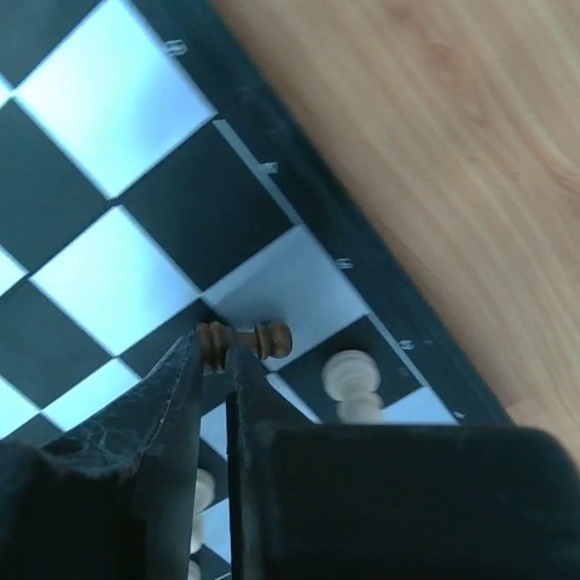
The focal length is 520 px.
fingertips → the black-and-white checked board at [30, 184] (cm) ... 7
